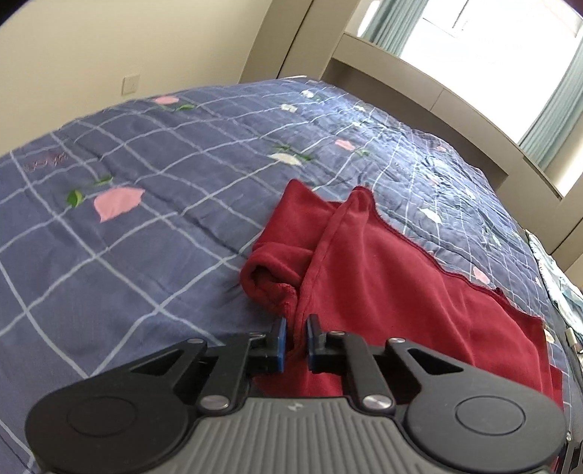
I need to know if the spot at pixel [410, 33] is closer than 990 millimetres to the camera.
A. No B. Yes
A

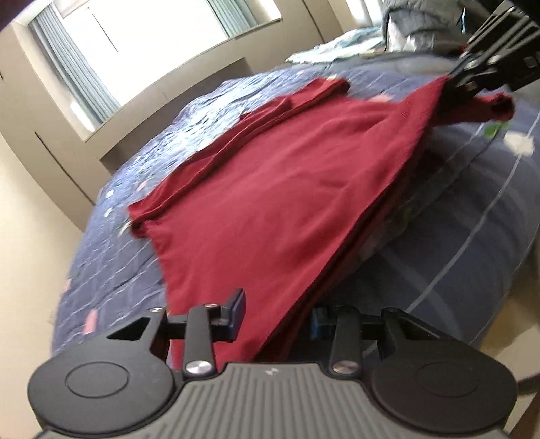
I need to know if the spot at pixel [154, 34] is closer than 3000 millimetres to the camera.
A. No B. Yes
B

